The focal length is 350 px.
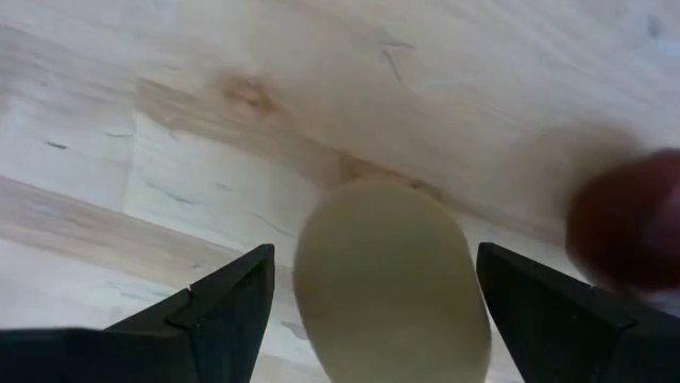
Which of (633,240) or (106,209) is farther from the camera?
(106,209)

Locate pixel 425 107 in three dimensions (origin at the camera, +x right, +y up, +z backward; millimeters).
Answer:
(24, 25, -99)

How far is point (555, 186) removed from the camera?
0.11 meters

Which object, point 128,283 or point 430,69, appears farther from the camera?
point 128,283

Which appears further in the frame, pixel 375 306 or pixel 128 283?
pixel 128 283

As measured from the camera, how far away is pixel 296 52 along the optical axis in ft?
0.31

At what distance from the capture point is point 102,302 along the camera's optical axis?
133 millimetres

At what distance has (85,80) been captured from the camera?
0.10 m

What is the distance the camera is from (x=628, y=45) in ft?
0.30

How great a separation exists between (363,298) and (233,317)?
1.30 inches

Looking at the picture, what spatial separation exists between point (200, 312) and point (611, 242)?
0.11 meters

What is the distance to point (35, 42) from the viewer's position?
0.305 ft

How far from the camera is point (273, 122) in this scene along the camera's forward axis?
0.333ft

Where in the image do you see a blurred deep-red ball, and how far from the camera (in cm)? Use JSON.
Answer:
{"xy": [627, 217], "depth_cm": 9.4}

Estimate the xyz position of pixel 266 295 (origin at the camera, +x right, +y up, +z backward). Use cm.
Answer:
(-2.1, -2.8, -9.5)

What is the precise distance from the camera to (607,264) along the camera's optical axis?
0.317ft

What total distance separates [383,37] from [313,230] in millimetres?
56

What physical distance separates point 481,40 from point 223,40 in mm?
69
